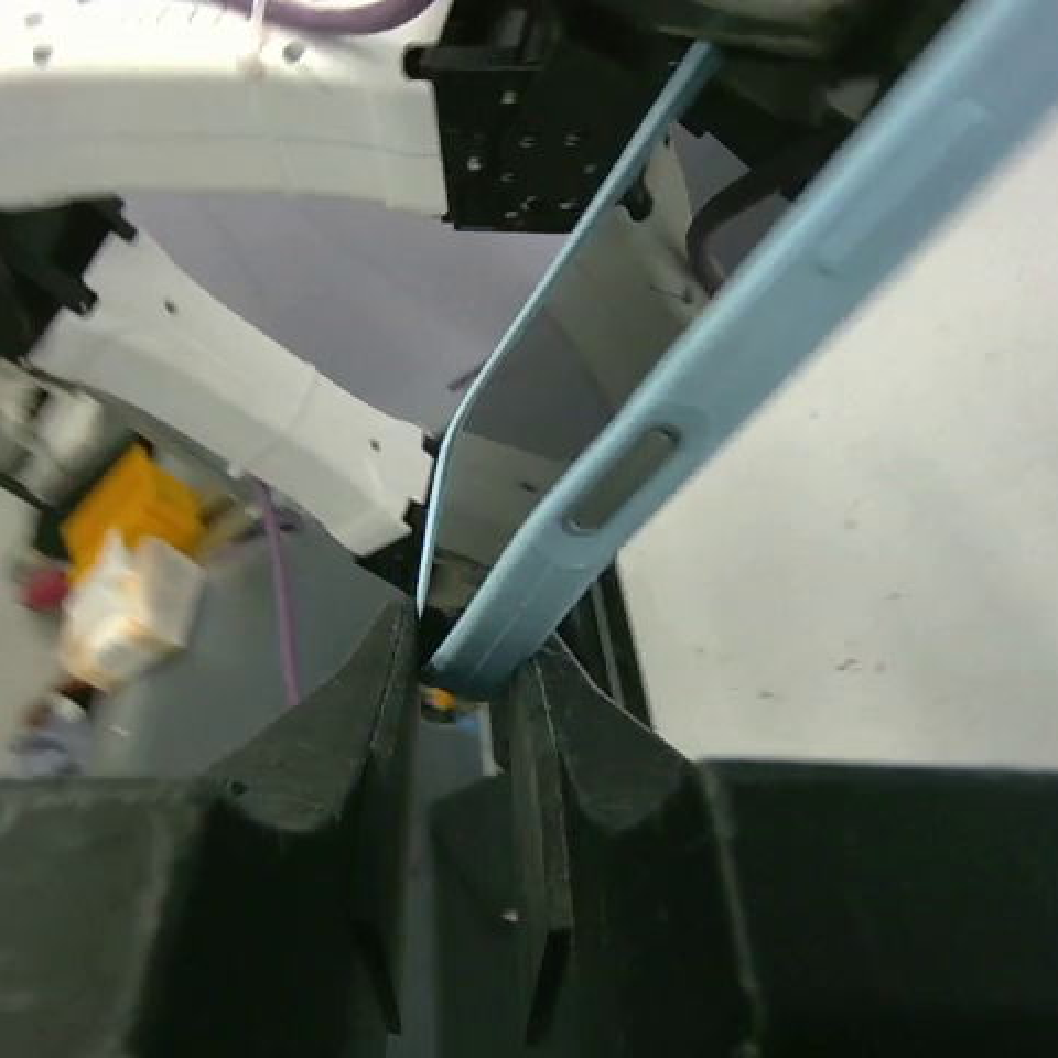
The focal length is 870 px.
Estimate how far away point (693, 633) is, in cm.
49.6
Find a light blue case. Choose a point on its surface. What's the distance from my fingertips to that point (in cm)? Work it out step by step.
Where the fingertips would meet: pixel (469, 635), depth ≈ 14.9 cm
Light blue case: pixel (1008, 56), depth ≈ 6.4 cm
Forward = object depth - fingertip depth = 6.4 - 14.9 = -8.5 cm
Right of the fingertips ≈ 4.2 cm
Down from the fingertips ≈ -5.4 cm
Distance = sqrt(forward^2 + right^2 + down^2) = sqrt((-8.5)^2 + 4.2^2 + (-5.4)^2) = 10.9 cm
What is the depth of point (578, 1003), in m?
0.080
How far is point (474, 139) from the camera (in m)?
0.262
